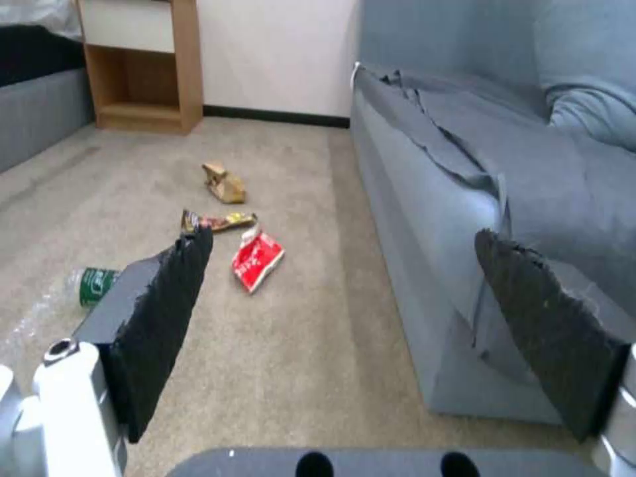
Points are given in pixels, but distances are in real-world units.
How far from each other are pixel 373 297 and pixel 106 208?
2.682 feet

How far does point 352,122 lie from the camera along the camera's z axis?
1610mm

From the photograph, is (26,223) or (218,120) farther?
(218,120)

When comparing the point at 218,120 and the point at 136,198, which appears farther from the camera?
the point at 218,120

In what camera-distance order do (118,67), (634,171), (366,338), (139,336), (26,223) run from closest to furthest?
1. (139,336)
2. (634,171)
3. (366,338)
4. (26,223)
5. (118,67)

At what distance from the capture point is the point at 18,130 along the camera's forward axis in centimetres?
113.2

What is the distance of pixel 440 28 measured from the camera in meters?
1.499

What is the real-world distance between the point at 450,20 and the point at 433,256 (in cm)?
134.4

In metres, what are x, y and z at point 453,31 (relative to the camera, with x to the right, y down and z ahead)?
(0.633, -0.737, 1.500)

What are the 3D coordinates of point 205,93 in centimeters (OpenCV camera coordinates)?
(-62.3, -61.4, 177.5)

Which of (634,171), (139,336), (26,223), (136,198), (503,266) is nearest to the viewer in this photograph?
(139,336)

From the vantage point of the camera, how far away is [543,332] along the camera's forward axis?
9.2cm

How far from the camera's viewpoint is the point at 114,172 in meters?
1.161

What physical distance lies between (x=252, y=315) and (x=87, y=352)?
637mm

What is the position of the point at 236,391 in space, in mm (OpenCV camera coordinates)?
(-139, 193, 550)

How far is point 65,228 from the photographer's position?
2.856 ft

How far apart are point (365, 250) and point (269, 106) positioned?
1144 mm

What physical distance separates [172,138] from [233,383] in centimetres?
118.9

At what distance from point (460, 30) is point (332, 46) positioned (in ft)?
2.048

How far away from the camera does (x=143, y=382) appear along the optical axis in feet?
0.241

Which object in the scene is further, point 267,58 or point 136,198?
point 267,58

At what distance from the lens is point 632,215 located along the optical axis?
370mm

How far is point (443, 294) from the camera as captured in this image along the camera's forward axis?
47.6cm
